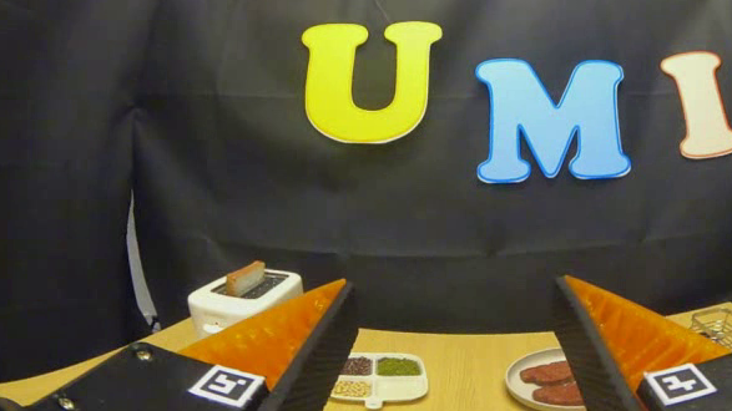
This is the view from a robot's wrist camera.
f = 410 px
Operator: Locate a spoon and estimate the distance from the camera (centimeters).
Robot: I can't see the spoon here.
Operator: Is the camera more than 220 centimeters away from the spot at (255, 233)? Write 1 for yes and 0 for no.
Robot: 0
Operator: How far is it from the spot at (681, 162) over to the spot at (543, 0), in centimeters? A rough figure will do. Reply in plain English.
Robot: The vector from the spot at (681, 162) to the spot at (543, 0) has a length of 53 centimeters.
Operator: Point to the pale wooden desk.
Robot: (471, 390)
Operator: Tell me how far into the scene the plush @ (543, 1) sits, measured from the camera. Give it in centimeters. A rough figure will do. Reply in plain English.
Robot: No plush in view, so I can't say.
